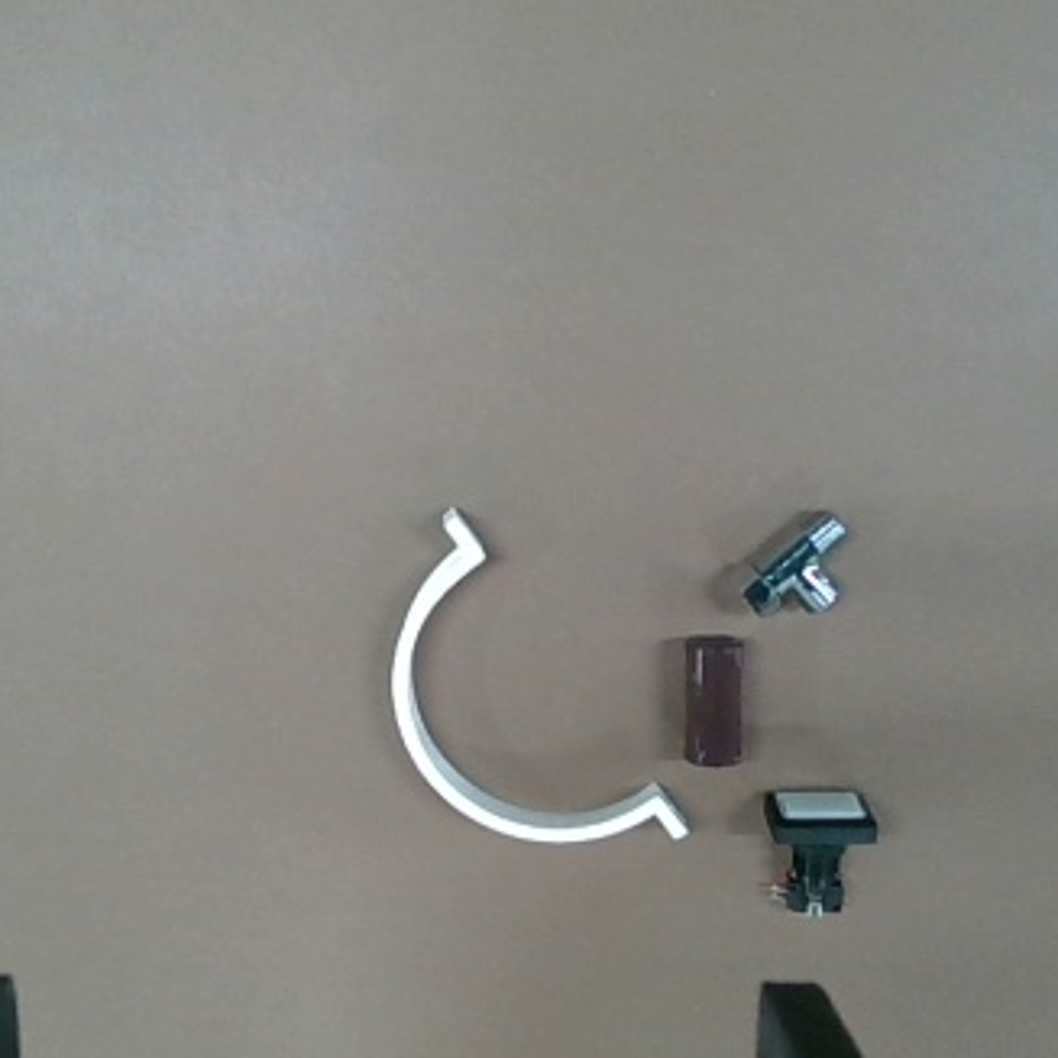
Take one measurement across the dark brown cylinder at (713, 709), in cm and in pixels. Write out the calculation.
Physical span ~ 6.4 cm
Endpoints: (713, 635), (713, 765)
Span in pixels = 765 - 635 = 130 px
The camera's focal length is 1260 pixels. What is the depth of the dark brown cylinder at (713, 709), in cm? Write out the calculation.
Depth = focal length * physical span / span in pixels = 1260 * 6.4 / 130 = 62.0 cm
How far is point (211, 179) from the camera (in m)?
0.60
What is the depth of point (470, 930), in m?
0.67
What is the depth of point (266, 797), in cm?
65.9
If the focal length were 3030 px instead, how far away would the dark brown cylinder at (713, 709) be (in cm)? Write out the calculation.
Depth = focal length * physical span / span in pixels = 3030 * 6.4 / 130 = 149.2 cm
